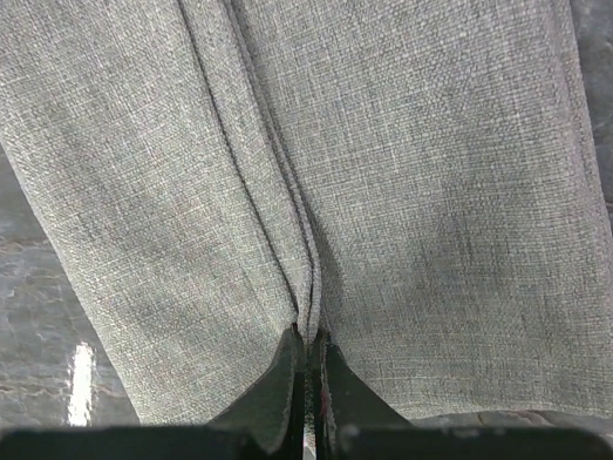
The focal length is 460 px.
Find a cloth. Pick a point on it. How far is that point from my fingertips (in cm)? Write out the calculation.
Where the fingertips would meet: pixel (311, 342), depth ≈ 14.9 cm
Cloth: pixel (243, 166), depth ≈ 13.4 cm
Forward = object depth − fingertip depth = 13.4 − 14.9 = -1.5 cm
Right of the fingertips ≈ -2.0 cm
Down from the fingertips ≈ -5.3 cm
Distance = √(forward² + right² + down²) = √((-1.5)² + (-2.0)² + (-5.3)²) = 5.9 cm
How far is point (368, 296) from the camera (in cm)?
13.9
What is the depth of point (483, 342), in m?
0.135
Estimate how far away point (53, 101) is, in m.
0.135
